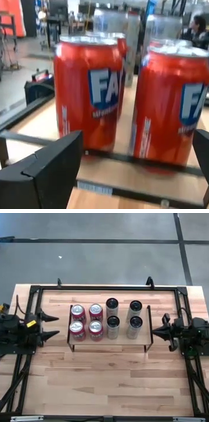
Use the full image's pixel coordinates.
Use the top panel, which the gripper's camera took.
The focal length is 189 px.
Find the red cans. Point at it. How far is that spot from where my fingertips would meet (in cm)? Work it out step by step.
Where the fingertips would meet: pixel (140, 139), depth ≈ 11.0 cm
Red cans: pixel (169, 104), depth ≈ 15.6 cm
Ahead = object depth - fingertip depth = 15.6 - 11.0 = 4.6 cm
Right of the fingertips ≈ 2.8 cm
Down from the fingertips ≈ -2.0 cm
Total distance = √(ahead² + right² + down²) = √(4.6² + 2.8² + (-2.0)²) = 5.7 cm
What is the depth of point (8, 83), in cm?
308.0
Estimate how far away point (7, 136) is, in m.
0.179
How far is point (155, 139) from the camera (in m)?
0.172
